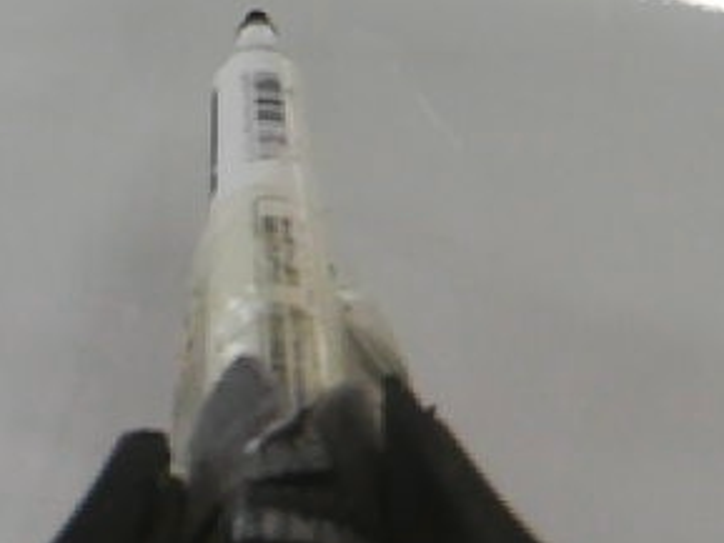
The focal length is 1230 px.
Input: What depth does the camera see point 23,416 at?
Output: About 273 millimetres.
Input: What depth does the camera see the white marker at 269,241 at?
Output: About 125 millimetres.
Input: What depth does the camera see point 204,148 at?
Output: About 256 millimetres.
